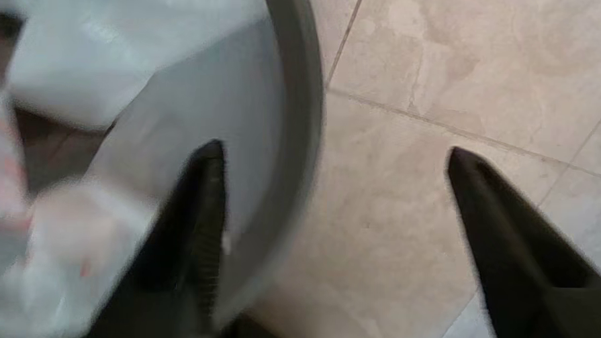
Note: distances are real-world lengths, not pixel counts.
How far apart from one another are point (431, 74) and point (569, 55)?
139 millimetres

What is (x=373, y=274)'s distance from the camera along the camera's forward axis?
56.0cm

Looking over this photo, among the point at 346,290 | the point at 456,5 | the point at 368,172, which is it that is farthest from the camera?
the point at 346,290

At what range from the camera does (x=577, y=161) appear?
0.49 metres

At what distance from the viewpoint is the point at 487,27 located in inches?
16.04

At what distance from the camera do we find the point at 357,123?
0.45 meters

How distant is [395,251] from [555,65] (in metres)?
0.27

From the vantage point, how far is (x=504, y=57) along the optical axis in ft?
1.39

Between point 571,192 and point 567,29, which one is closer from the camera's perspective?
point 567,29

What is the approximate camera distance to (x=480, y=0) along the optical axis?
39.5 cm

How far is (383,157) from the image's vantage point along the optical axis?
475 mm

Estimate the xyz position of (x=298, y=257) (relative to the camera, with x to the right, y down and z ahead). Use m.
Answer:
(-0.003, 0.111, 0.541)

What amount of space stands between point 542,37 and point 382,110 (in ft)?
0.55

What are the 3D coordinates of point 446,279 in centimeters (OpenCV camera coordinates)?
(19.4, 14.8, 57.3)

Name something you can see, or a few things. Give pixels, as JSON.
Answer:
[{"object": "rim hoop", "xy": [295, 67]}]

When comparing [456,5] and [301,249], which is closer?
[456,5]

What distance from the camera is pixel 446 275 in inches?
22.40

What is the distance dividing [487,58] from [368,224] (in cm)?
22.6
